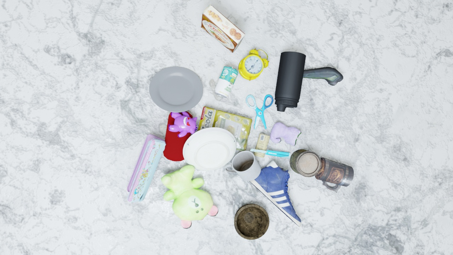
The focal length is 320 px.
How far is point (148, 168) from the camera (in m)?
1.005
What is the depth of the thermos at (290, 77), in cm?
111.7
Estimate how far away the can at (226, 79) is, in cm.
111.2
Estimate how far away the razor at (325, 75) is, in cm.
115.1
